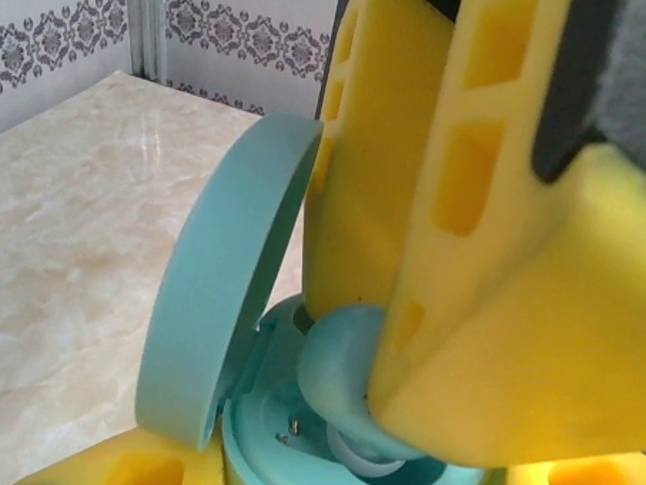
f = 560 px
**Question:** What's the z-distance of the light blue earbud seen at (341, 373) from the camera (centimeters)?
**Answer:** 6.3 centimeters.

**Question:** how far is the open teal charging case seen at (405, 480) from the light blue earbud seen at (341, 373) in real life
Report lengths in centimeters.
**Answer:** 1.7 centimeters.

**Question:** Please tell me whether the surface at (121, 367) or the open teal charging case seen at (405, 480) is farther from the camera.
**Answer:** The surface at (121, 367).

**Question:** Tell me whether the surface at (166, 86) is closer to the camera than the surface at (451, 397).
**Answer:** No.

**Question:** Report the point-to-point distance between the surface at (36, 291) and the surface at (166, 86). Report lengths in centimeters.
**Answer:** 48.8 centimeters.

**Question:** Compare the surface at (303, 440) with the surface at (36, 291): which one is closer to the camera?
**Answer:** The surface at (303, 440).

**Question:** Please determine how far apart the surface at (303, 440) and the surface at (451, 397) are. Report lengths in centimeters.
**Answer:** 2.6 centimeters.

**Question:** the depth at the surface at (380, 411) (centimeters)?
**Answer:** 5.9 centimeters.

